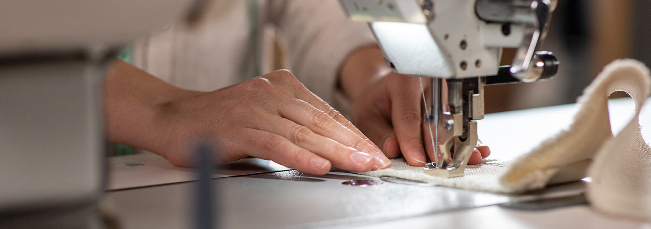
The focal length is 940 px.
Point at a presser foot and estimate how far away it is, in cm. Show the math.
Location: (455, 156)
Opposite edges: (435, 175), (477, 123)
Span in the image = √((477 - 435)² + (175 - 123)²) = 67 px
True span ≈ 3.6 cm
Depth = focal length · true span / span in the image = 940 · 3.6 / 67 = 50.5 cm
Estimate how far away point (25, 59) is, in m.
0.38
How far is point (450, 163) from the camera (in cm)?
50.6
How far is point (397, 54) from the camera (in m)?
0.51
